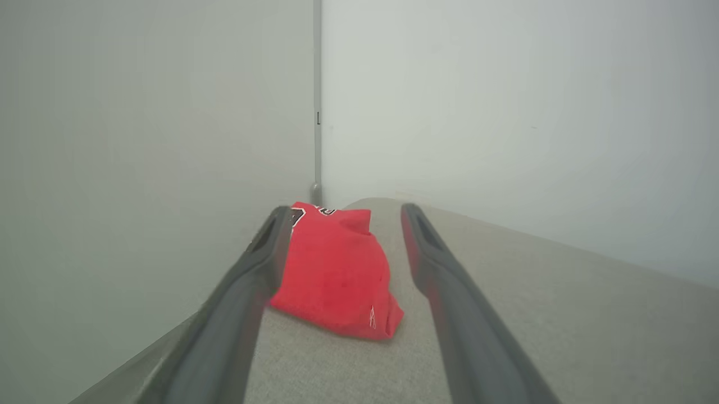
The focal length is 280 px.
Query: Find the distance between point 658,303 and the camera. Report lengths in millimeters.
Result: 327 millimeters
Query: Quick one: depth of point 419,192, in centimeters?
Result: 76.2 centimeters
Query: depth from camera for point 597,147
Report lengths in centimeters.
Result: 53.3 centimeters
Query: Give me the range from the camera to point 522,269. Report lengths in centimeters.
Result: 37.7 centimeters
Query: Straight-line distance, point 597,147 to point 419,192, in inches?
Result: 15.6 inches
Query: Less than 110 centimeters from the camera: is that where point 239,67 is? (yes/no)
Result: yes
